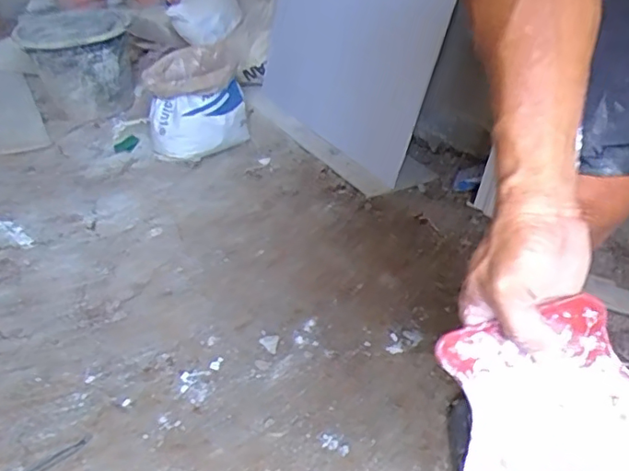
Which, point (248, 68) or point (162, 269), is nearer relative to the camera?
point (162, 269)

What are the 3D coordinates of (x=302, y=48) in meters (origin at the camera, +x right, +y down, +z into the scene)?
(-0.035, -0.545, 1.648)

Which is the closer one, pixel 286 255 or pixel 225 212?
pixel 286 255

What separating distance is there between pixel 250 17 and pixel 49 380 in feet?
4.469

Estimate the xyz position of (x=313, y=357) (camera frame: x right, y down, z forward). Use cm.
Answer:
(-0.1, 19.8, 92.2)

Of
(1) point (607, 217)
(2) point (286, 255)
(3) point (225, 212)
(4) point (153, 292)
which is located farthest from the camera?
(3) point (225, 212)

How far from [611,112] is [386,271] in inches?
28.61

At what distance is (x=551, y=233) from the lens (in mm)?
376

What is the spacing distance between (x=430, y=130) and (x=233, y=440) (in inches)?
41.37

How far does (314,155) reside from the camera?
1.542 m

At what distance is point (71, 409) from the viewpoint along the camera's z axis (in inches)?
32.04

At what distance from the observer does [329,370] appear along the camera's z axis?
89.6 cm

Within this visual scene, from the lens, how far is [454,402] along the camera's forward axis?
0.861 m

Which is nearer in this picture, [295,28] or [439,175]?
[439,175]

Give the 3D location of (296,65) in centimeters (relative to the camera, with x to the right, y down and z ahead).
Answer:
(-5.4, -49.7, 165.9)

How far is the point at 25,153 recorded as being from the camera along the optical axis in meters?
1.468

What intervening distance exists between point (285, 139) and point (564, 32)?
1.246 m

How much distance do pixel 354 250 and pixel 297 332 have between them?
297mm

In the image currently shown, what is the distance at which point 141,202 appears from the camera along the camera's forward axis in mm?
1249

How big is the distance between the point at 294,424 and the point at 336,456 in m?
0.077

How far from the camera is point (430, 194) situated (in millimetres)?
1403

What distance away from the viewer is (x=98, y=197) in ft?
4.206

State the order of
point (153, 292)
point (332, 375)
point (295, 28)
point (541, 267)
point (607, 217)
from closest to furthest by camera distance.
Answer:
point (541, 267) < point (607, 217) < point (332, 375) < point (153, 292) < point (295, 28)
